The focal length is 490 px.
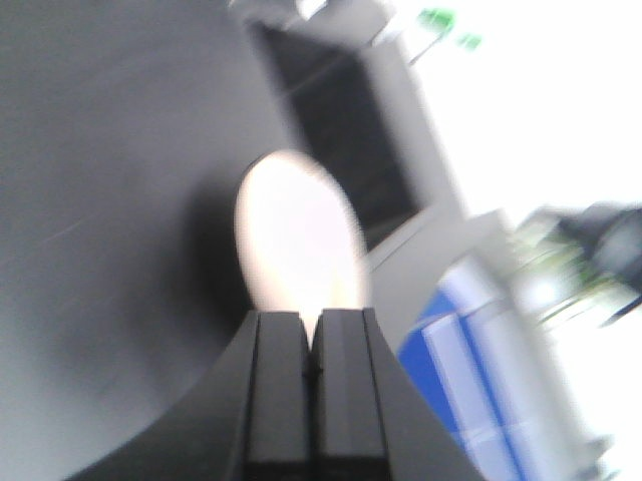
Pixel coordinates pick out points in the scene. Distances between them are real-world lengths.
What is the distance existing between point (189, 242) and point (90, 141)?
0.385 feet

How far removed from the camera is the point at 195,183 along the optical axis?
0.490 metres

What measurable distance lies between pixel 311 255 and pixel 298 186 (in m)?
0.080

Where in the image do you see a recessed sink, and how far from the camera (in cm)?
(341, 130), 91.9 cm

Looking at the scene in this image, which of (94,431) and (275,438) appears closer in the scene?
(275,438)

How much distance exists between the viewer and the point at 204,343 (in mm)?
423

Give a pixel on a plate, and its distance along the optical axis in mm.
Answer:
(299, 241), 551 mm

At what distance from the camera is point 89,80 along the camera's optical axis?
0.431m

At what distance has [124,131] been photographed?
0.444 metres

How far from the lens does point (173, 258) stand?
42.9cm

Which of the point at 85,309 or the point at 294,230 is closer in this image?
the point at 85,309

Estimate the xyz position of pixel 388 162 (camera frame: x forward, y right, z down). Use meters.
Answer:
(1.012, 0.162, -0.115)

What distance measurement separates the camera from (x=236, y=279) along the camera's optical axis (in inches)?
18.99

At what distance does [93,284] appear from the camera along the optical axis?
14.06 inches

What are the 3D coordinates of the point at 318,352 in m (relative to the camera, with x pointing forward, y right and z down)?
(0.104, 0.002, 0.028)

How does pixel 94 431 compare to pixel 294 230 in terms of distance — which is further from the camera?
pixel 294 230

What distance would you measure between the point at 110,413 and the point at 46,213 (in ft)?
0.471

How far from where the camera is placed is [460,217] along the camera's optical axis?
1253 millimetres

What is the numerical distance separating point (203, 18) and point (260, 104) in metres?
0.119
